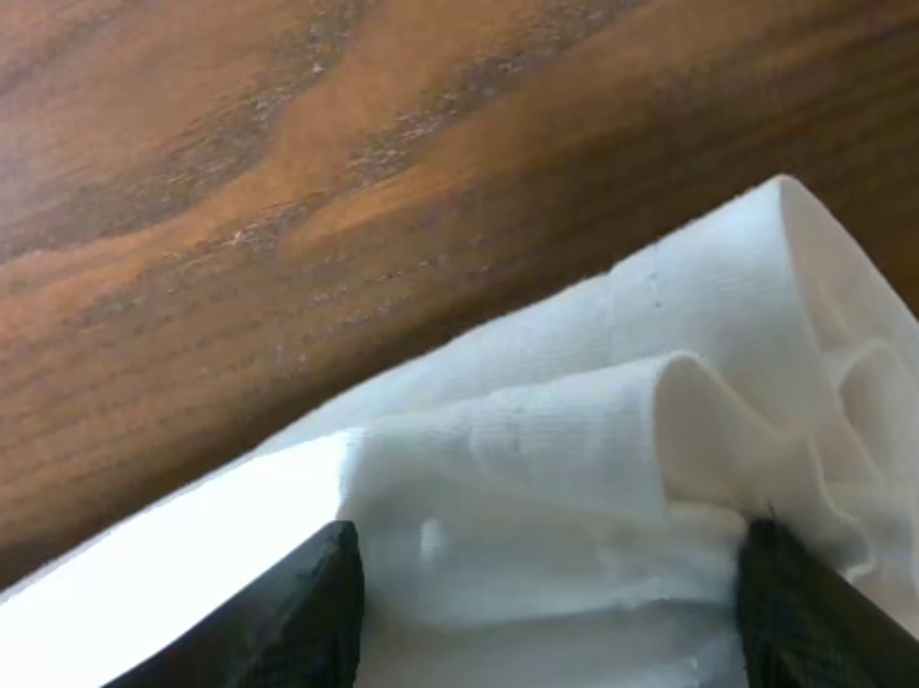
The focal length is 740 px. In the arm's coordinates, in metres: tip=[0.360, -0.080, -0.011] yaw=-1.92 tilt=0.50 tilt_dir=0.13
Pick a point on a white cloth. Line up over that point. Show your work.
White cloth: pixel (723, 388)
Where the gripper would land: (559, 578)
Offset right in the image ≈ 0.021 m
Offset up in the image ≈ 0.026 m
Image right, in the arm's axes = (cos(yaw), sin(yaw)) = (cos(-1.92), sin(-1.92)) = (-0.342, -0.940)
Image up, in the arm's axes = (-sin(yaw), cos(yaw)) = (0.940, -0.342)
Move = offset right · image right + offset up · image up = 0.021 · (-0.342, -0.940) + 0.026 · (0.940, -0.342) = (0.017, -0.029) m
Goal = tip + move = (0.360, -0.080) + (0.017, -0.029) = (0.377, -0.109) m
Distance to move = √(0.017² + (-0.029)²) = 0.034 m
Lined up before moving (within 0.02 m)? 0.034 ≥ 0.02, so no
